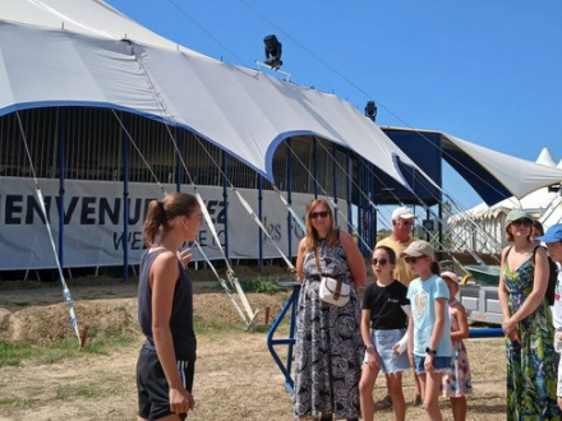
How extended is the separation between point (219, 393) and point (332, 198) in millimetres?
13076

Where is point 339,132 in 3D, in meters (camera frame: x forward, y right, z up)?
(16.85, 1.28, 1.72)

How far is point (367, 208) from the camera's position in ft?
79.3

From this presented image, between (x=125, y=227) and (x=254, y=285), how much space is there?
2782mm

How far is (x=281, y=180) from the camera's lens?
1855cm

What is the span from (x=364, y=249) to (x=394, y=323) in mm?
17562

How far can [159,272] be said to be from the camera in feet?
10.7

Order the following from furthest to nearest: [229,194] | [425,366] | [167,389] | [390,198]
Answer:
[390,198], [229,194], [425,366], [167,389]

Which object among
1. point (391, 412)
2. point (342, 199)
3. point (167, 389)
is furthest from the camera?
point (342, 199)

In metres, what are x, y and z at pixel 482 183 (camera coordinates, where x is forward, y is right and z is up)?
(27.07, 7.22, 0.99)

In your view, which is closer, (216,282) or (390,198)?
(216,282)

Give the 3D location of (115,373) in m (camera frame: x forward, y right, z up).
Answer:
(8.27, -1.75, -1.74)

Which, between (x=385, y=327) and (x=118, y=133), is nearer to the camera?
(x=385, y=327)

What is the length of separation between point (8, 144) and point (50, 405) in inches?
331

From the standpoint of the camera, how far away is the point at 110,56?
13.6 m

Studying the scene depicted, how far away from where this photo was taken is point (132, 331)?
34.7 feet

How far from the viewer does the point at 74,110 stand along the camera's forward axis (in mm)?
14754

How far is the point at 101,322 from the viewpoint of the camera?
34.9 feet

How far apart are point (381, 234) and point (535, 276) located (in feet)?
80.5

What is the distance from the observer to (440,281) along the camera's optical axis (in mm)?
4649

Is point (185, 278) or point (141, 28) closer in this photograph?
point (185, 278)

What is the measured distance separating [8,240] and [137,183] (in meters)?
2.67

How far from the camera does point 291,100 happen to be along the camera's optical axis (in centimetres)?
1662
